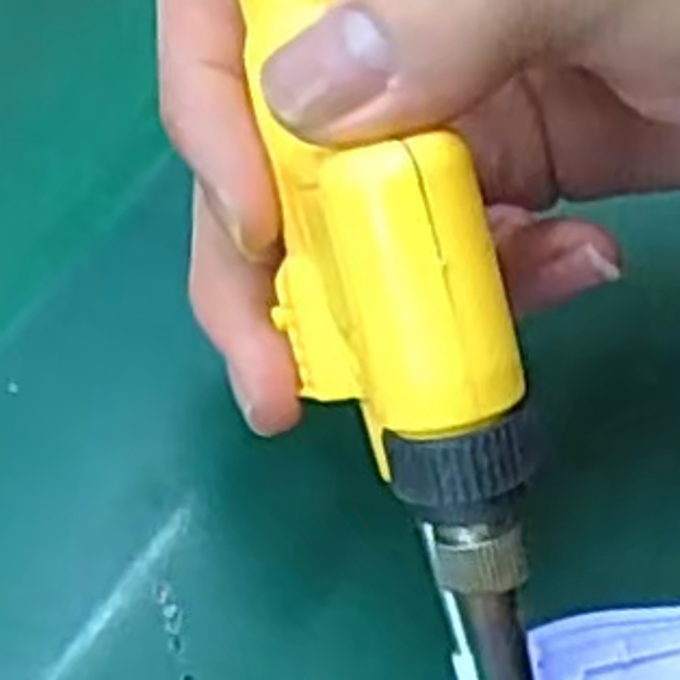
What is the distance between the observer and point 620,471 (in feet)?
0.862

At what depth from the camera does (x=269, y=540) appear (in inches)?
9.90

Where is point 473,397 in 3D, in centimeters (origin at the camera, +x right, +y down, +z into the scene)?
(1.7, 0.7, 17.8)

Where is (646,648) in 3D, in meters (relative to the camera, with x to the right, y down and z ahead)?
(0.054, 0.054, 0.244)

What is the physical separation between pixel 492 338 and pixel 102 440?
0.103m

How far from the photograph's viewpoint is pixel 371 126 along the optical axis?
0.581 ft

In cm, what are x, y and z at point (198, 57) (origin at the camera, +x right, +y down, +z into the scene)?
(-2.0, -3.9, 20.1)

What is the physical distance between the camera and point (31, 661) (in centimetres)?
23.7

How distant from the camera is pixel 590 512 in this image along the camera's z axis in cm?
25.7

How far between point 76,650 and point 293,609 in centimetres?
3.9

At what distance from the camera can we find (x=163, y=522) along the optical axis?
251 mm

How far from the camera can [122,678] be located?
9.35 inches

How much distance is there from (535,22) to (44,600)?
0.435ft

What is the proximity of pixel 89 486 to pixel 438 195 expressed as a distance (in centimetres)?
10.6

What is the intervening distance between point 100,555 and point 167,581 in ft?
0.043

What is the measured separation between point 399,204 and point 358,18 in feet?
0.076

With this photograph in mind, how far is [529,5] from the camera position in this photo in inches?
6.71

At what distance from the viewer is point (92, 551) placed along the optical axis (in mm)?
248
